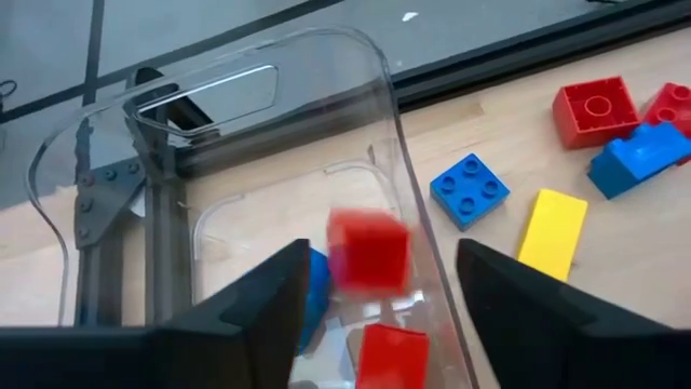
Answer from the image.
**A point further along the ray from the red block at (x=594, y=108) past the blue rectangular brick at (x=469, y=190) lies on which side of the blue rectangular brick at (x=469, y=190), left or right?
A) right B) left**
B)

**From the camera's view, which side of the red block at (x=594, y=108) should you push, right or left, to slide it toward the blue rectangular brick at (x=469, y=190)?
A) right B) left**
A)

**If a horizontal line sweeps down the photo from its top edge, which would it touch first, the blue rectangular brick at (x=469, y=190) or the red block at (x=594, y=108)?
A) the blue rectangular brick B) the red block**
B)

